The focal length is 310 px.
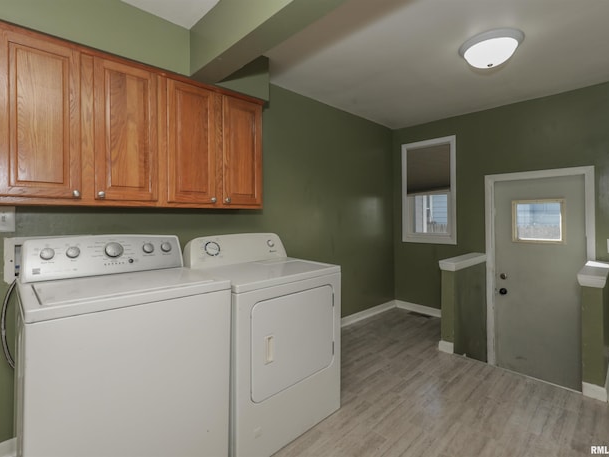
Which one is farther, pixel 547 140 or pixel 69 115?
pixel 547 140

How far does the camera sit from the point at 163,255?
1.94 metres

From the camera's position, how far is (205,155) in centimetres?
210

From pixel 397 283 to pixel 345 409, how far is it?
8.00ft

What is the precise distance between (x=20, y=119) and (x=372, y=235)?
3392mm

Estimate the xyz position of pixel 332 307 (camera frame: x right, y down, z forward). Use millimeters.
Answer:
(180, 511, 2032)

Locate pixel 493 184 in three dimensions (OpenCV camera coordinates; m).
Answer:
(2.10, -0.49, 3.50)

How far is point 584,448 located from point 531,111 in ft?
9.70

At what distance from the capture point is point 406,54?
236cm

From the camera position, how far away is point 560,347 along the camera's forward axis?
10.1ft

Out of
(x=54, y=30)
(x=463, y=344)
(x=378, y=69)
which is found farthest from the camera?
(x=463, y=344)

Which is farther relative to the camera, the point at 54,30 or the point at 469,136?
the point at 469,136

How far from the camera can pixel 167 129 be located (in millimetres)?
1929

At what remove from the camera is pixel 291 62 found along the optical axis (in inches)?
98.4

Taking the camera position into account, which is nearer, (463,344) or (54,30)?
(54,30)

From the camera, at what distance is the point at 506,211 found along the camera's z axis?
11.2ft

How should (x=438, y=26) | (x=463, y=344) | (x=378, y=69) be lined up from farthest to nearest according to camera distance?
(x=463, y=344) > (x=378, y=69) > (x=438, y=26)

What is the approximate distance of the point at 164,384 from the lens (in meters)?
1.37

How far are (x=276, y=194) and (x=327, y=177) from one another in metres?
0.73

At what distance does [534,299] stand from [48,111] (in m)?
4.23

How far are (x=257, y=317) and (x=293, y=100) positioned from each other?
222 centimetres

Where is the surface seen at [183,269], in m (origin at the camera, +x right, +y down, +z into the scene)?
(-0.74, 0.25, 1.92)

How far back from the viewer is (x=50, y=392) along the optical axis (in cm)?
111
